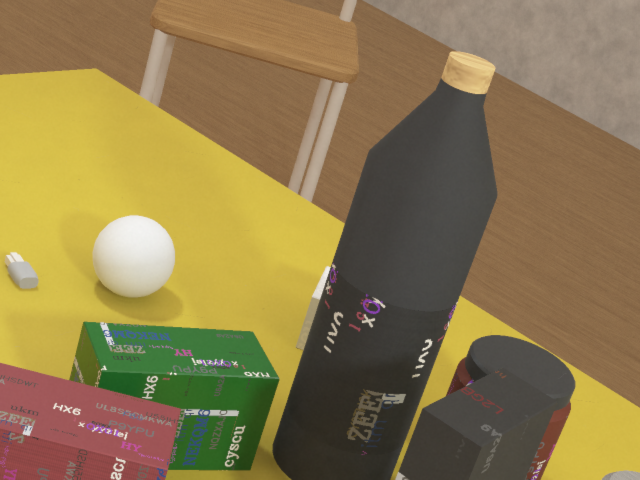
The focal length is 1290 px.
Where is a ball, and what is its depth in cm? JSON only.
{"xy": [133, 256], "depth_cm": 101.6}
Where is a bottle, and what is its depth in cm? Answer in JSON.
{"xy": [392, 285], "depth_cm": 81.8}
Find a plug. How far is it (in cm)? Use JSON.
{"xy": [21, 271], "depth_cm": 101.9}
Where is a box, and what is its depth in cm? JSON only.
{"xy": [189, 379], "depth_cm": 83.0}
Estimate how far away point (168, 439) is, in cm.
76.4
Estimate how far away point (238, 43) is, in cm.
259.5
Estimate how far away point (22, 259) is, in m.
1.042
